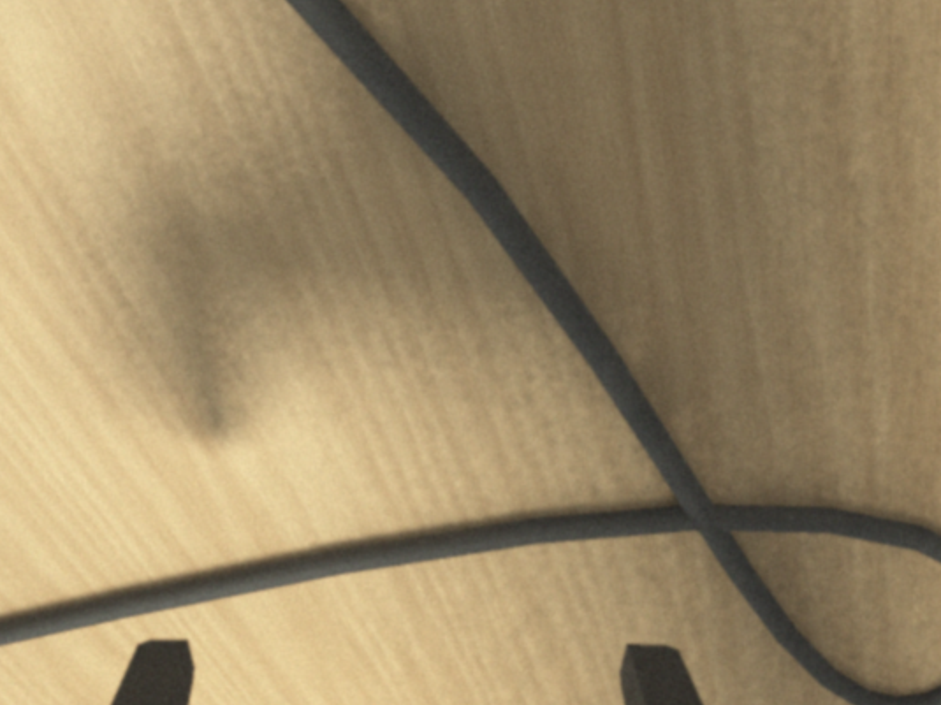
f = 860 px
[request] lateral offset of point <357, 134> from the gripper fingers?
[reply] Roughly 7 mm to the left.
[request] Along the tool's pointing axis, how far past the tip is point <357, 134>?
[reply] 38 mm from the fingertips.
